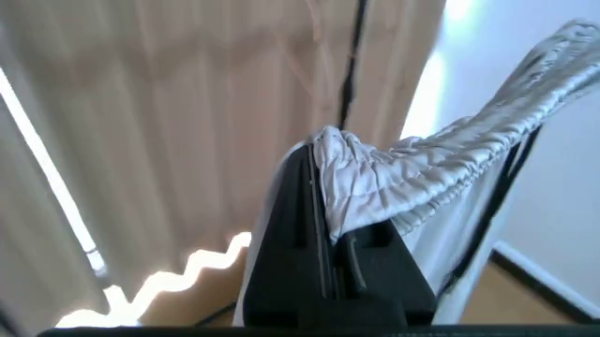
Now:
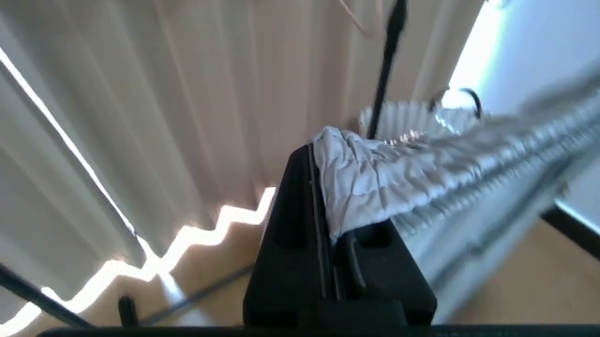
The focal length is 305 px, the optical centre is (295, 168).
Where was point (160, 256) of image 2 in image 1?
[130, 301]
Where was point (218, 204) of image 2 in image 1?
[190, 248]
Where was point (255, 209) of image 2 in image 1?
[225, 252]
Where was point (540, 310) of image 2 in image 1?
out of view
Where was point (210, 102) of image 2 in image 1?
[191, 153]
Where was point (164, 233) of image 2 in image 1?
[134, 278]
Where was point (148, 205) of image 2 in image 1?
[122, 249]
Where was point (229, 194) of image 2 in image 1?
[200, 239]
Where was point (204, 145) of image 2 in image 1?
[182, 191]
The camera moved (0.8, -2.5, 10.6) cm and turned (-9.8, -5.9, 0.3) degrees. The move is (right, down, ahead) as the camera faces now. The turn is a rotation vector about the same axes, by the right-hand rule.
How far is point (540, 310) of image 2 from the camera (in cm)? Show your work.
Match in image 1: out of view, so can't triangulate
Depth ≈ 94.8 cm
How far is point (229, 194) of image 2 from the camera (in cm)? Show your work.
Match in image 1: (200, 239)
Lens distortion: small
Without the rotation = (200, 239) rotated by (9.8, 5.9, -0.3) degrees = (236, 185)
Parallax in y = 185 - 194 = -9 px, too small to triangulate
Depth ≈ 103.1 cm
